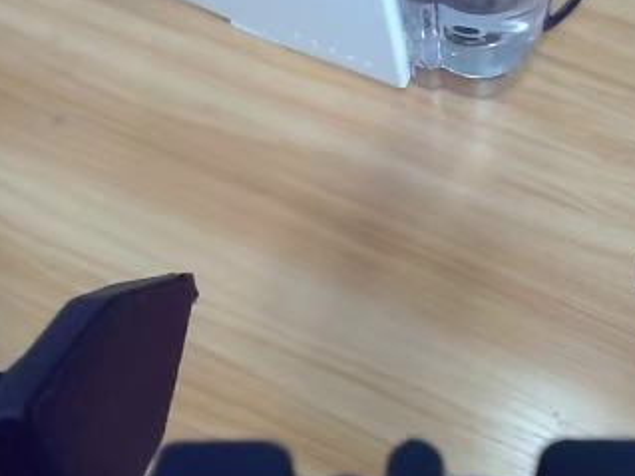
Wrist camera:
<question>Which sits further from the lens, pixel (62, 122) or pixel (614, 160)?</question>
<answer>pixel (62, 122)</answer>
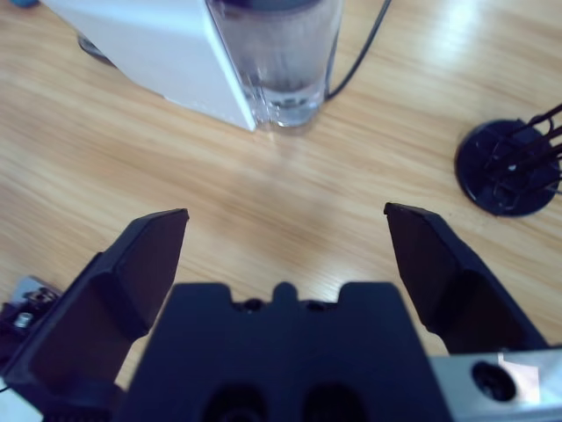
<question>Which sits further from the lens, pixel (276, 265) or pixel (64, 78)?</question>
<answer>pixel (64, 78)</answer>
